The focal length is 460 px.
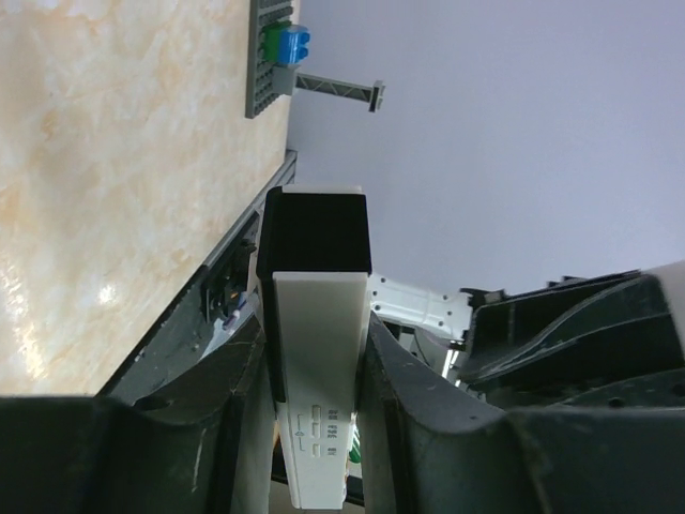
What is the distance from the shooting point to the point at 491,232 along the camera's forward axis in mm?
856

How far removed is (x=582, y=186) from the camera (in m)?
0.785

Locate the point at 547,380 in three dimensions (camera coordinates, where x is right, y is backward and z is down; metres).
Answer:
(0.111, -0.257, 0.067)

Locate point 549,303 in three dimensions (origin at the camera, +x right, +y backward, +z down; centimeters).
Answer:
(12.2, -28.0, 2.8)

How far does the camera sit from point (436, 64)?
28.54 inches

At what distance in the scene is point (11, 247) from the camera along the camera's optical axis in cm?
22.3

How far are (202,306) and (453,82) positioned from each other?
1.695 feet

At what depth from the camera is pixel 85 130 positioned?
260 mm

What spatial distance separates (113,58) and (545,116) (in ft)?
2.161

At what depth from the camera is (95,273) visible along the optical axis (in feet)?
0.993

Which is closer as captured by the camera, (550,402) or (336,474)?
(336,474)

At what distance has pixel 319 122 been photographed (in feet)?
2.651

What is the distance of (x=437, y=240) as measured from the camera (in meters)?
0.885

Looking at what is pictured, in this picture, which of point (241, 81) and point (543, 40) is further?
point (543, 40)

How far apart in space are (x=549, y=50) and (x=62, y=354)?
2.386 ft

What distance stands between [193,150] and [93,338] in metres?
0.185

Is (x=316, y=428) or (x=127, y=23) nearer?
(x=316, y=428)
